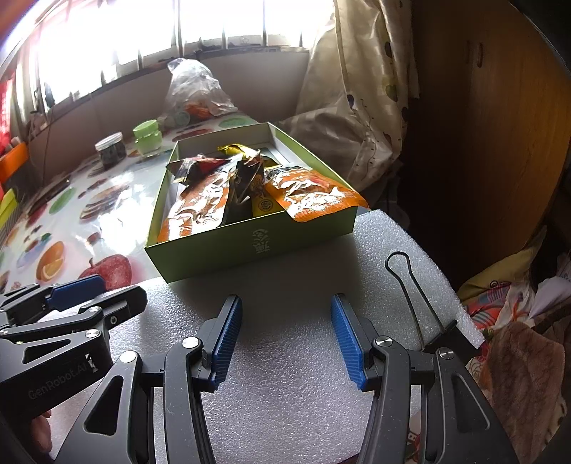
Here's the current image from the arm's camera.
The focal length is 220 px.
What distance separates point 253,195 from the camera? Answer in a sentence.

The distance from the camera to point 253,195 is 0.167 meters.

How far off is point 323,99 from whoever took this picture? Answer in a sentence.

From where the picture was taken, point 323,99 is about 0.619 meters away.

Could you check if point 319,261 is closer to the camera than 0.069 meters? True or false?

false

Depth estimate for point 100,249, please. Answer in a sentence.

Point 100,249 lies at roughly 0.170 meters from the camera.

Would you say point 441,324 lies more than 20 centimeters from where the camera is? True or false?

false

